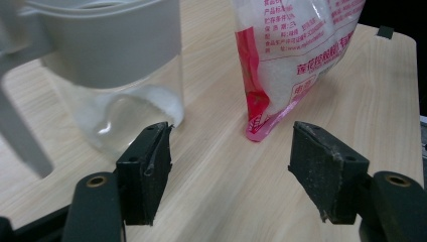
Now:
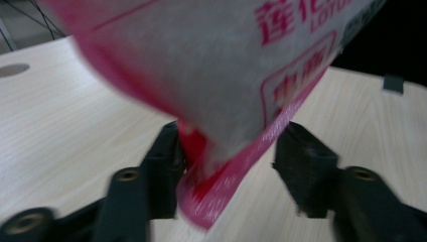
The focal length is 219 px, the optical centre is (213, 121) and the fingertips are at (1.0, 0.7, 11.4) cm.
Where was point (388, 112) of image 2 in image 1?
[377, 49]
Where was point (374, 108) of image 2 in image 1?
[367, 45]
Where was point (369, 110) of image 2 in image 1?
[363, 47]
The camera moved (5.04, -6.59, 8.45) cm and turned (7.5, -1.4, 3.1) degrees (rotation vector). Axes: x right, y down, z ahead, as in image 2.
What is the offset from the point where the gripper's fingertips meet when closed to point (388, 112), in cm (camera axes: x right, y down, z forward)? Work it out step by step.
In image 1: (377, 49)
Lens distortion: small
Without the rotation = (377, 49) rotated by (-7.5, 1.4, -3.1) degrees = (376, 70)
Parallax in y = 70 - 112 = -42 px
Pixels from centre = 70 - 121 = -51 px
Depth = (focal length * move down - pixels from centre * move ahead) / parallax = (219 * (-6.59) - (-51) * 8.45) / (-42) = (-1443.21 - (-430.95)) / (-42) = -1012.26 / (-42) = 24.1 cm
Right of the camera = (x - centre x) * depth / focal length = (388 - 213) * 24.1 / 219 = 19.3 cm
Down from the camera = (y - centre y) * depth / focal length = (112 - 121) * 24.1 / 219 = -1.0 cm
Offset = (right, down, depth) - fingertips = (19.3, -1.0, 24.1) - (1.0, 0.7, 11.4) = (18.3, -1.7, 12.7) cm
Between the fingers? no
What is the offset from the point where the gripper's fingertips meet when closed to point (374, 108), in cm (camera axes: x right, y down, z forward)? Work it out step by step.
In image 1: (367, 45)
Lens distortion: small
Without the rotation = (367, 45) rotated by (-7.5, 1.4, -3.1) degrees = (366, 67)
Parallax in y = 67 - 108 = -41 px
Pixels from centre = 67 - 121 = -54 px
Depth = (focal length * move down - pixels from centre * move ahead) / parallax = (219 * (-6.59) - (-54) * 8.45) / (-41) = (-1443.21 - (-456.3)) / (-41) = -986.91 / (-41) = 24.1 cm
Right of the camera ≈ 17.9 cm
Down from the camera ≈ -1.4 cm
Offset = (right, down, depth) - fingertips = (17.9, -1.4, 24.1) - (1.0, 0.7, 11.4) = (16.9, -2.1, 12.7) cm
Between the fingers? no
